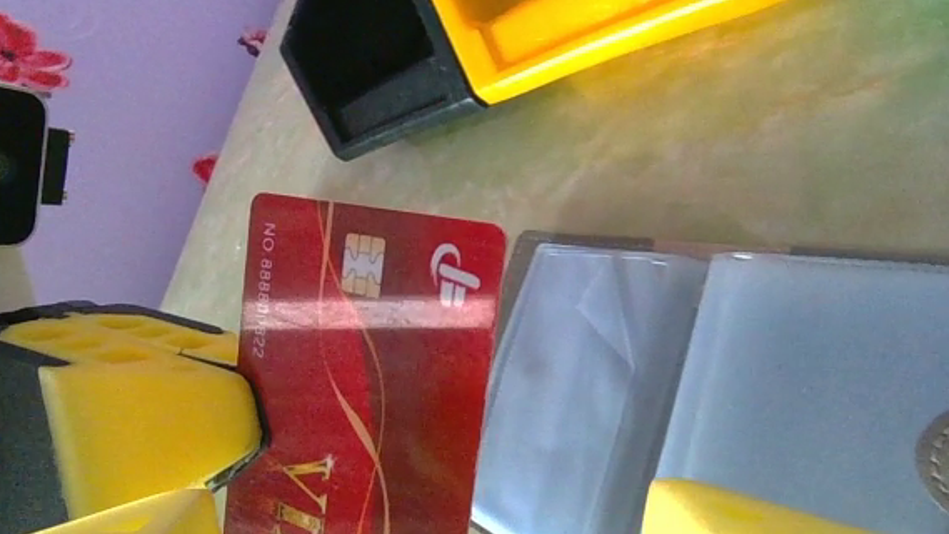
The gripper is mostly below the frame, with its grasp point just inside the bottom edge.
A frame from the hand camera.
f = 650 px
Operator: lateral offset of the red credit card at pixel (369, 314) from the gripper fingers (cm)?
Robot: 1.1 centimetres left, approximately.
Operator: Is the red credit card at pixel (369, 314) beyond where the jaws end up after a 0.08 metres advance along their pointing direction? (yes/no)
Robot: no
